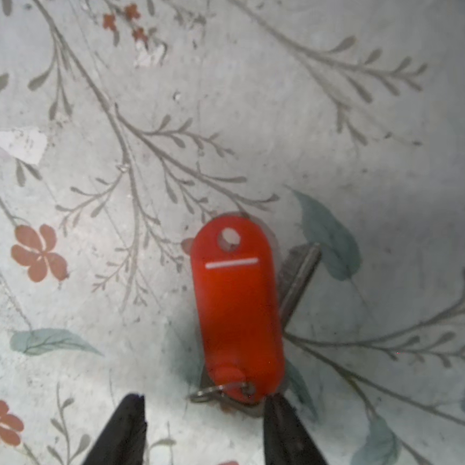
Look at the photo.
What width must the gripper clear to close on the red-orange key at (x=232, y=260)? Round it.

2 centimetres

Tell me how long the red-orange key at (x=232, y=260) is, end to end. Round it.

Roughly 5 centimetres at its longest.

